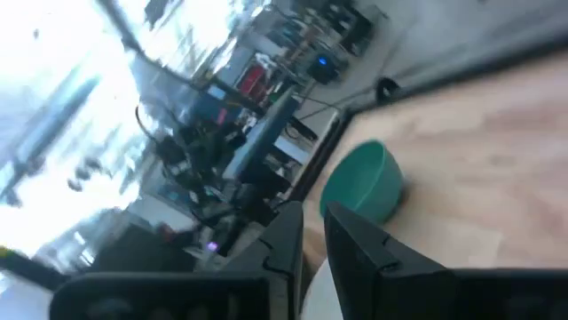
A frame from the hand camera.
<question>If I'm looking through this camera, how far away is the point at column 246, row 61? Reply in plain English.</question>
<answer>That's 3.9m.</answer>
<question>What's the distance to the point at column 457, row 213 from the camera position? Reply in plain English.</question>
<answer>It's about 0.3m away.</answer>
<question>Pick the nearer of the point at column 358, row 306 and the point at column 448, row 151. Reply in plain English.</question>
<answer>That would be the point at column 358, row 306.</answer>
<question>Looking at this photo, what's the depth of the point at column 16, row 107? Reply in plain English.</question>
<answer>It's 3.1m away.</answer>
